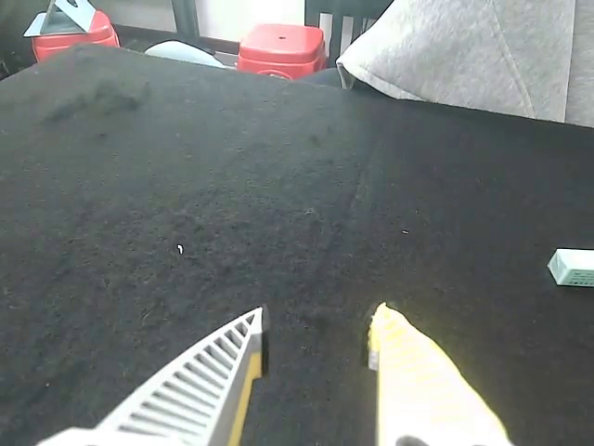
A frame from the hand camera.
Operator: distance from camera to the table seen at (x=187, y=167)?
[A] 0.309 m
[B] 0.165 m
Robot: A
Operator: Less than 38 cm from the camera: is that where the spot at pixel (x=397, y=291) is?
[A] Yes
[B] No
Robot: A
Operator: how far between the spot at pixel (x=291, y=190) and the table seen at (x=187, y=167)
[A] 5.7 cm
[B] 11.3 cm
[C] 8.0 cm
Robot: C
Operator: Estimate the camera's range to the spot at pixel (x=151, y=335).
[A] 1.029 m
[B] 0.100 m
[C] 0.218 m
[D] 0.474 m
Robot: C
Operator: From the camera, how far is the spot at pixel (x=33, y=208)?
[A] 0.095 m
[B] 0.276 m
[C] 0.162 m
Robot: B
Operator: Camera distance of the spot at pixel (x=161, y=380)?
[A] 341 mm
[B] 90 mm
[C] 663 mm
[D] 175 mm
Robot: B
